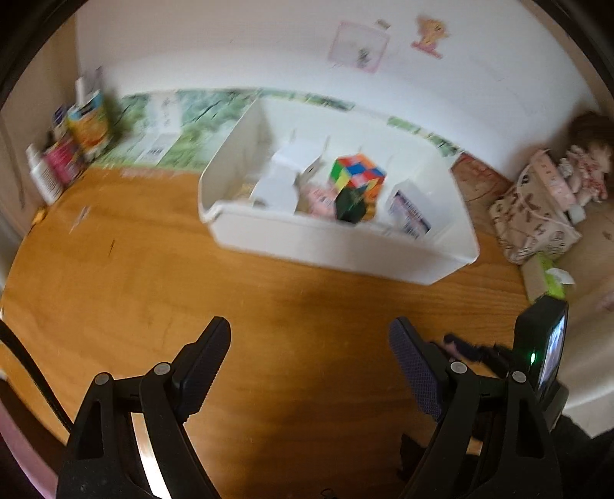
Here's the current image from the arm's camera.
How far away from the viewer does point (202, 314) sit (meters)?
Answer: 0.223 meters.
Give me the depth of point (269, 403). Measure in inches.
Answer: 7.5 inches.
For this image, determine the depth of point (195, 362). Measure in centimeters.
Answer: 7.5 centimeters.
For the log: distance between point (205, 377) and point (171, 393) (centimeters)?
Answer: 1.8 centimeters.
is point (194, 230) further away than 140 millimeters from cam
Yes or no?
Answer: Yes.
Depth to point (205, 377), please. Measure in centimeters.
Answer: 7.8 centimeters.
